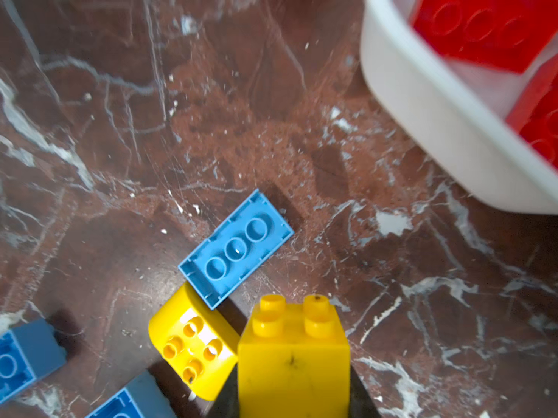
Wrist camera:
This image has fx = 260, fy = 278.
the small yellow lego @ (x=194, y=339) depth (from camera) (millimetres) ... 144
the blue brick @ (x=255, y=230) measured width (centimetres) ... 3.2
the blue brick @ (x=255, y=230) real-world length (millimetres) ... 64
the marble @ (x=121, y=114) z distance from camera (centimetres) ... 16.6
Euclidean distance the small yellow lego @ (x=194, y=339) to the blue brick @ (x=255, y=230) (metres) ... 0.066
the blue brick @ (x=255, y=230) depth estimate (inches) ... 5.9
